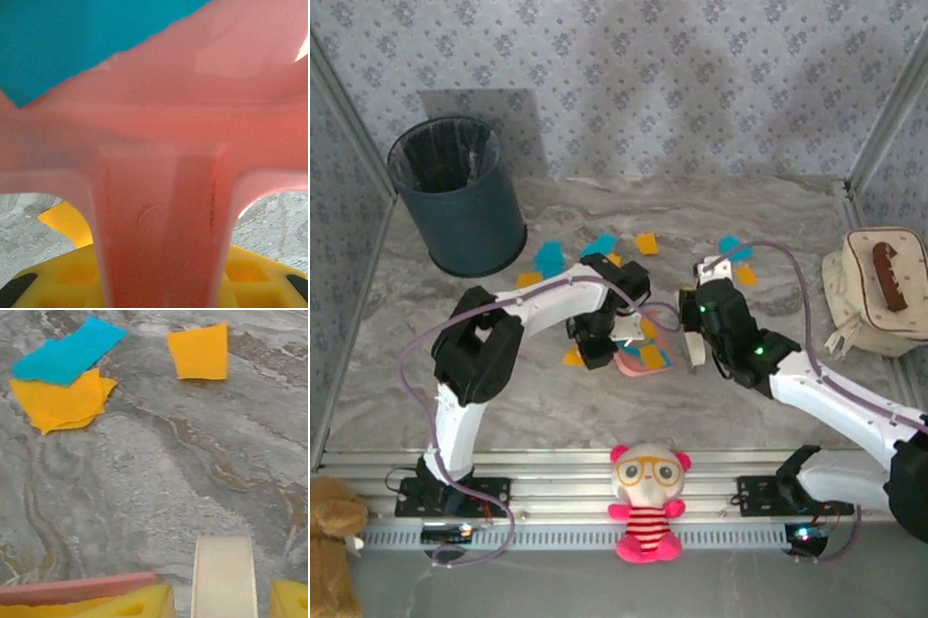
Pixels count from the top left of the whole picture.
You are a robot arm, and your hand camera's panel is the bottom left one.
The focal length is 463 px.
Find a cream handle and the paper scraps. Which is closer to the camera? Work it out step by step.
Cream handle: at (224, 584), depth ~ 9.4 cm
Paper scraps: at (197, 349), depth ~ 38.0 cm
Comparison: 9.4 < 38.0
Answer: cream handle
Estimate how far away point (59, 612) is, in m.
0.240
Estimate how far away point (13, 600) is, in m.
0.236
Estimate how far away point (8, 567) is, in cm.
28.4
